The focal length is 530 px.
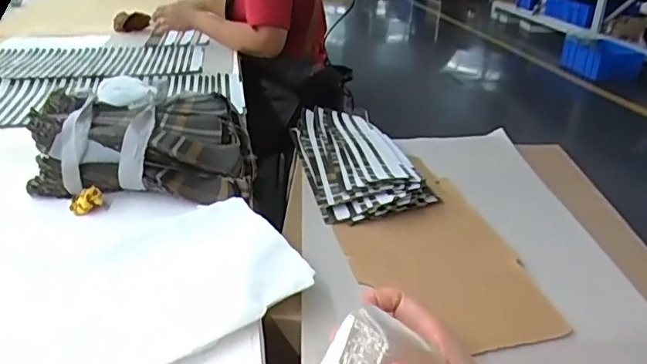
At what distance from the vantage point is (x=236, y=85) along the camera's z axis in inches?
42.59

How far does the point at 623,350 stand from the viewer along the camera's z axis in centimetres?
51.0

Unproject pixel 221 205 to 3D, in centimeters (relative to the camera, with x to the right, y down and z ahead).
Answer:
(-12.1, 2.8, 63.3)

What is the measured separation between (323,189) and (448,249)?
19.3cm

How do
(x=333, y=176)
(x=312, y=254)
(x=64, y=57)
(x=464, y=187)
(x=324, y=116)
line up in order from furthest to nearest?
1. (x=64, y=57)
2. (x=464, y=187)
3. (x=324, y=116)
4. (x=333, y=176)
5. (x=312, y=254)

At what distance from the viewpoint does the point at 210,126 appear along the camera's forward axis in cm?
69.5

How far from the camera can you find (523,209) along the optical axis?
1.006 m

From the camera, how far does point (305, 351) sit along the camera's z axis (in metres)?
0.483

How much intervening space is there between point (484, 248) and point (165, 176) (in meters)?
0.394

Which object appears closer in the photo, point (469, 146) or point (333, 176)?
point (333, 176)

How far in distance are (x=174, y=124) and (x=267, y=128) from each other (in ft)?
2.640

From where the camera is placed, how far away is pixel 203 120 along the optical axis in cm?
69.9

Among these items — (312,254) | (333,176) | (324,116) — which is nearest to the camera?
(312,254)

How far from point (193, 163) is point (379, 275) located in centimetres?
26.8

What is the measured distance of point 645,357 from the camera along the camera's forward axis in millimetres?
502

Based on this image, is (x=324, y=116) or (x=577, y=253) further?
(x=577, y=253)

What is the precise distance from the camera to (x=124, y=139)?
0.661m

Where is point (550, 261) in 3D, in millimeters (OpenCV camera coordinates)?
(459, 160, 1076)

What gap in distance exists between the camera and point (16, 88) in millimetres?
1074

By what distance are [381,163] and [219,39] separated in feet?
2.475

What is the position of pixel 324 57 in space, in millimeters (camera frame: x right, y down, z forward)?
(3, -324, 1384)

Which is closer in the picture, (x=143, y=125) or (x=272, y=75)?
(x=143, y=125)

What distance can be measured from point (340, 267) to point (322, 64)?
0.895 meters
